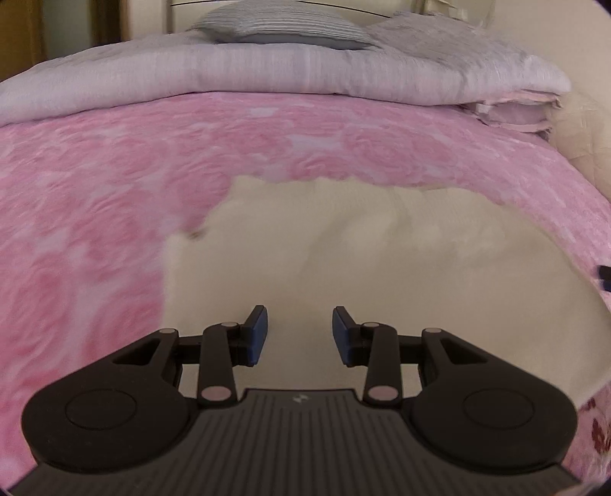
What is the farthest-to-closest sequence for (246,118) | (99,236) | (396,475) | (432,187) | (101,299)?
1. (246,118)
2. (432,187)
3. (99,236)
4. (101,299)
5. (396,475)

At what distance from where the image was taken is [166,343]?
82mm

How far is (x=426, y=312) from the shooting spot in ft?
0.663

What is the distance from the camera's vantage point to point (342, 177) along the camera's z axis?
0.355 m

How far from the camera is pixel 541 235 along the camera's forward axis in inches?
12.17

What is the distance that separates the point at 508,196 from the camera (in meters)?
0.391

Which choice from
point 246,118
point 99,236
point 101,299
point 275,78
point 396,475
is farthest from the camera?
point 275,78

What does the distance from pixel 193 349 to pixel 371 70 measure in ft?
2.116

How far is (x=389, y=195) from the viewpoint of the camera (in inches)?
11.70

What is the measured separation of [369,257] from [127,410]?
0.693 feet

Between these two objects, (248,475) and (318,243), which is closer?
(248,475)

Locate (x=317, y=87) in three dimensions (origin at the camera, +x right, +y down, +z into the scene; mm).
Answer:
(38, -330, 543)

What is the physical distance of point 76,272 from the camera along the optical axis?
206mm

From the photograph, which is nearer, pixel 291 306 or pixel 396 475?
pixel 396 475

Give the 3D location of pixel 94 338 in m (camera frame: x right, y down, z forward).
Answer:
(-0.156, 0.073, 0.167)

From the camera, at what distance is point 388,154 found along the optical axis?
1.373 ft

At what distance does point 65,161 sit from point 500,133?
1.021 meters

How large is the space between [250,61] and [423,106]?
1.456ft

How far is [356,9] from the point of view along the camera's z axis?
58.51 inches

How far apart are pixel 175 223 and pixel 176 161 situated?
0.122m

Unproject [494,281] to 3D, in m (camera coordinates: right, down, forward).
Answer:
(0.191, 0.038, 0.230)

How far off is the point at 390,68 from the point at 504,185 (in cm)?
36.0
